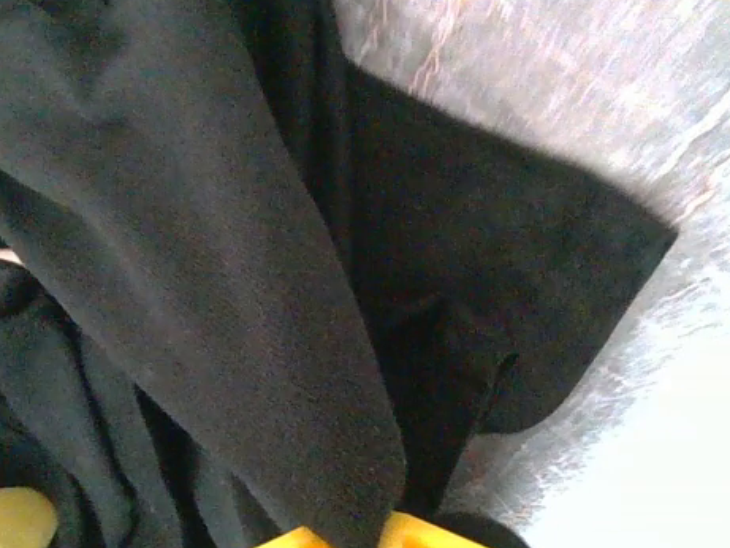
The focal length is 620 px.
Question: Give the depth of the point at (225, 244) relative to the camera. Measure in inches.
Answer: 4.5 inches.

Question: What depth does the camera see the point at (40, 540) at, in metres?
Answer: 0.168 metres.

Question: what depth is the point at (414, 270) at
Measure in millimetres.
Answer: 175 millimetres.

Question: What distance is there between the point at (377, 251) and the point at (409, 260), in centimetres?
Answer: 1.0 centimetres.

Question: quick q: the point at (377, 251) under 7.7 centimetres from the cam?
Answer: No.

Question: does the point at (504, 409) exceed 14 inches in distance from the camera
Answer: No.

